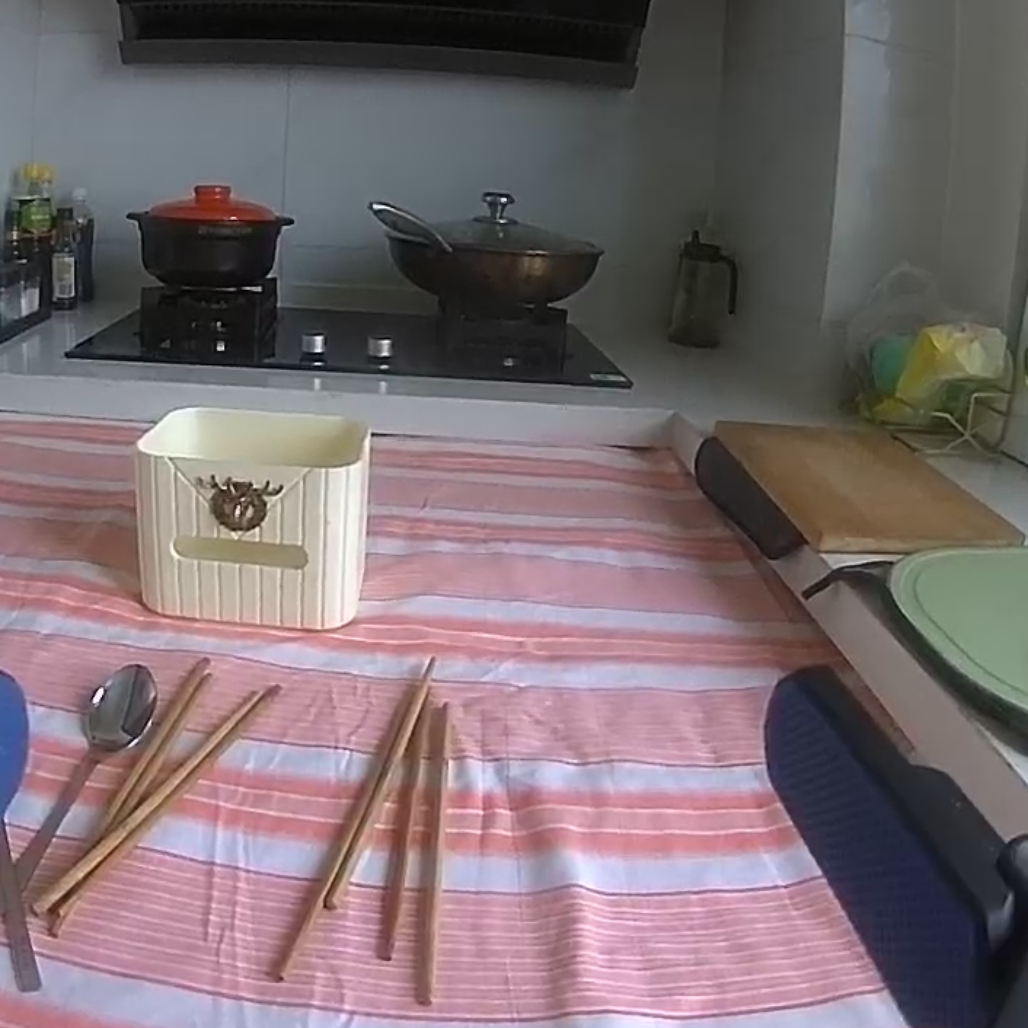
<question>If the camera pans right, does the wooden cutting board near [848, 489] leave the frame earlier or later than whatever is at the centre right now?</question>
<answer>Later.</answer>
<question>Moving the wooden cutting board near [848, 489] away from the photo's centre by pushing: which side is the pusher on, right or left?</question>
<answer>Left.</answer>
